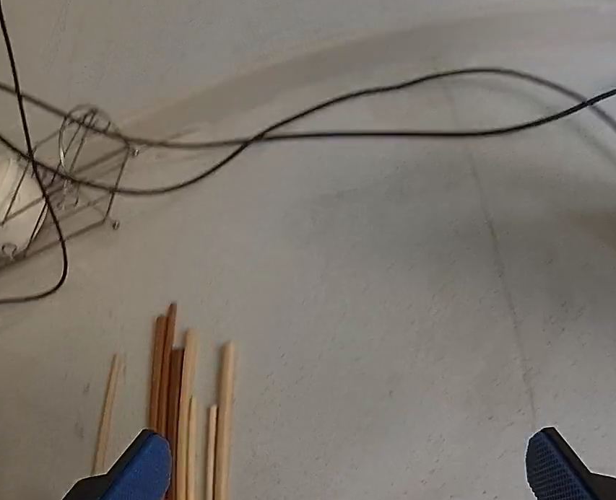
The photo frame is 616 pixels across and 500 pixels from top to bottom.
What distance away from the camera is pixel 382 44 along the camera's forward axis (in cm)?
33.5

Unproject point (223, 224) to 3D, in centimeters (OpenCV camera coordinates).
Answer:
(-6.1, -1.9, 31.9)

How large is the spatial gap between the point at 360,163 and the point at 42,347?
306 millimetres

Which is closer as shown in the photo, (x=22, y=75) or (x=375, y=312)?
(x=375, y=312)

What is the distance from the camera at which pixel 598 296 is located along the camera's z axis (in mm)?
195

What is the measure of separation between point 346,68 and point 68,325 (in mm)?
317

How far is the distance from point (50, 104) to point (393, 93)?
0.32 metres

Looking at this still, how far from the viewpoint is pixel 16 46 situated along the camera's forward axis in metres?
0.31

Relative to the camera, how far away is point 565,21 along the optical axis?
292mm

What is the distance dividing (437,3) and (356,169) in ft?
0.53

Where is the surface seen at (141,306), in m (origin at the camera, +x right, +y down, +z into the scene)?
(-0.123, 0.038, 0.309)

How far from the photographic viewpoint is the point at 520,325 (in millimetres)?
204

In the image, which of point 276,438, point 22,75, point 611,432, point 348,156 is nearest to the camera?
point 611,432

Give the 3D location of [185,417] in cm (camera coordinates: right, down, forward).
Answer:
(-7.4, 9.6, 24.1)

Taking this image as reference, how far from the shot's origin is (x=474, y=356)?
0.20 meters

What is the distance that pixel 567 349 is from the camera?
188 mm

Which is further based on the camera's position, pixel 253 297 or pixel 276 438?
pixel 253 297

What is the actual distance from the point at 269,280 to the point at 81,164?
29.4 cm

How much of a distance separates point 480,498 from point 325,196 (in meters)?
0.21

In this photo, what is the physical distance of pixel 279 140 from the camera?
34.8 centimetres

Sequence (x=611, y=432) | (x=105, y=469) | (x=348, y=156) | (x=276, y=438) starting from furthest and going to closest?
(x=348, y=156), (x=105, y=469), (x=276, y=438), (x=611, y=432)

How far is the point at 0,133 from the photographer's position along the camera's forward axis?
386 mm

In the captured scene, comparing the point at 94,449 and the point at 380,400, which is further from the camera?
the point at 94,449
